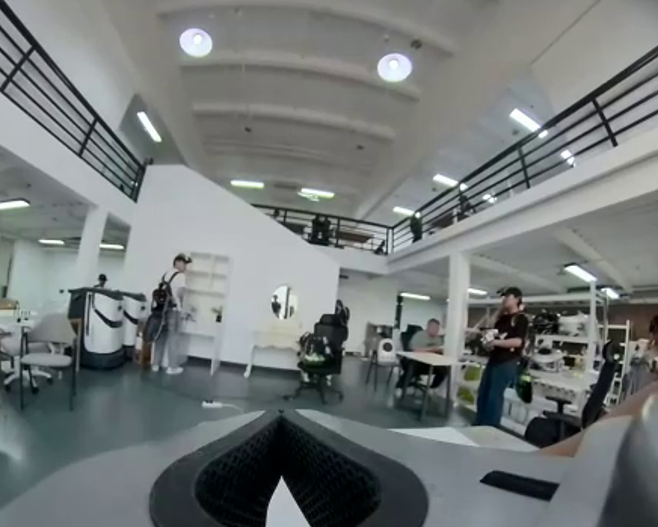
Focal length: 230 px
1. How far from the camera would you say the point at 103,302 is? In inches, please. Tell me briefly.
The distance between the lens and the point at 103,302 is 71.3 inches.
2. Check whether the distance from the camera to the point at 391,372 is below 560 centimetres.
yes
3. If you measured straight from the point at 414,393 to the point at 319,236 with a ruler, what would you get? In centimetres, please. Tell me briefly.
The point at 414,393 and the point at 319,236 sit about 388.8 centimetres from each other.
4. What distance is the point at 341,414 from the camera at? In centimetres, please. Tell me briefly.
Relative to the camera, the point at 341,414 sits at a depth of 219.7 centimetres.
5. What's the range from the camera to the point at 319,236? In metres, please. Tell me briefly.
Looking through the camera, the point at 319,236 is about 5.588 metres away.
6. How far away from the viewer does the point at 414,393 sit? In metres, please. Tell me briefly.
The z-distance from the camera to the point at 414,393 is 3.257 metres.
